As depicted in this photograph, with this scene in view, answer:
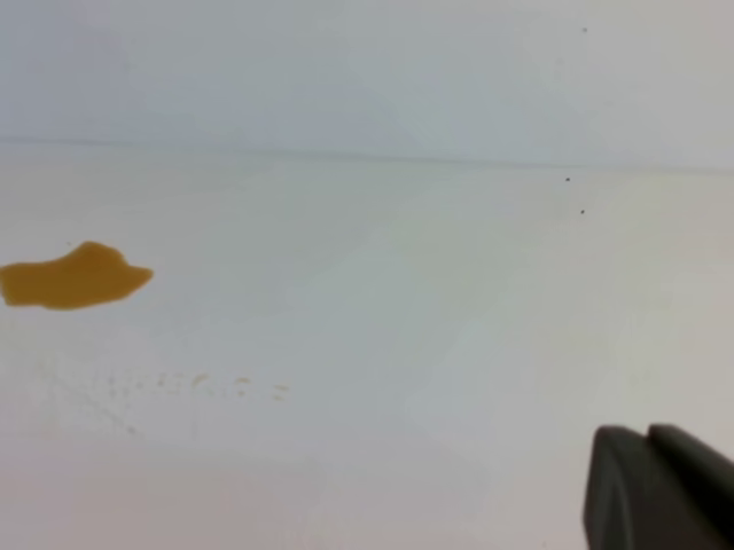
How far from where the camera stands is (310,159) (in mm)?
584

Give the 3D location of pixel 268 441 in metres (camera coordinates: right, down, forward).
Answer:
(-0.040, 0.068, 0.326)

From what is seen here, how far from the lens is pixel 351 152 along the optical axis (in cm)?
60.2

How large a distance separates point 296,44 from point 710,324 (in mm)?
362

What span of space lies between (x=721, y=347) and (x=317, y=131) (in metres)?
0.347

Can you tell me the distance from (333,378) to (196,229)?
0.159m

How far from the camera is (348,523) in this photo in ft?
0.975

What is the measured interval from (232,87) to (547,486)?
1.276 feet

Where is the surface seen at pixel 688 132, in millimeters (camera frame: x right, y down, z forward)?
(293, -143, 618)

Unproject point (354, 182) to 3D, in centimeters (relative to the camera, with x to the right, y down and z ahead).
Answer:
(0.0, -9.1, 56.3)

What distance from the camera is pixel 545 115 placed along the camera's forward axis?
596mm

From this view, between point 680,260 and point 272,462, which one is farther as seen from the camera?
point 680,260

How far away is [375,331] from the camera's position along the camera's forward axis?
408mm

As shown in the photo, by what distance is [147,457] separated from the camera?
0.306m

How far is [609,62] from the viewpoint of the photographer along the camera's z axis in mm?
573

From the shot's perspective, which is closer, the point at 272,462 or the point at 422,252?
the point at 272,462

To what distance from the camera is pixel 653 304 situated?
47.8cm

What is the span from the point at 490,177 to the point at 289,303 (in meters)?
0.266

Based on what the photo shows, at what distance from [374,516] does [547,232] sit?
31.1cm

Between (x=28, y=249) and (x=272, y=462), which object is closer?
(x=272, y=462)

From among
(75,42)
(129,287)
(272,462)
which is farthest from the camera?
(75,42)

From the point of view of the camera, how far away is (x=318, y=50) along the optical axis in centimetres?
55.0

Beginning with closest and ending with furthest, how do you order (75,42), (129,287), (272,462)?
(272,462)
(129,287)
(75,42)
